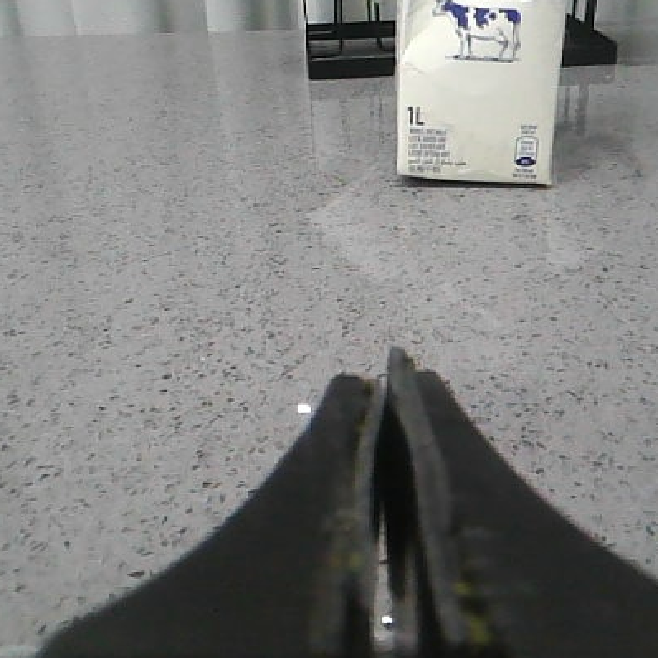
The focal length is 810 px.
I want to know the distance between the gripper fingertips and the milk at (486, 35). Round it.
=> Close to 27 centimetres.
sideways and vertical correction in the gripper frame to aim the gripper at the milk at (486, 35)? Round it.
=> Move 5 centimetres right and 3 centimetres up.
